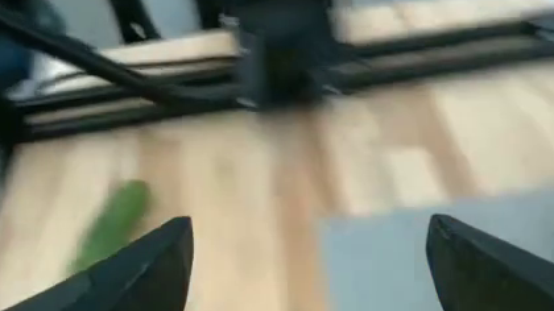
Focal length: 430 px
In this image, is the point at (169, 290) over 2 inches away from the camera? Yes
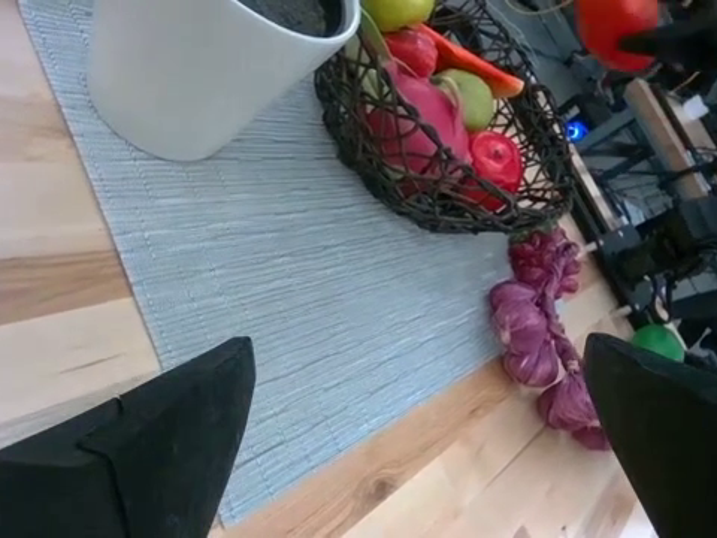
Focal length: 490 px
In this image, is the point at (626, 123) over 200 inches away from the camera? No
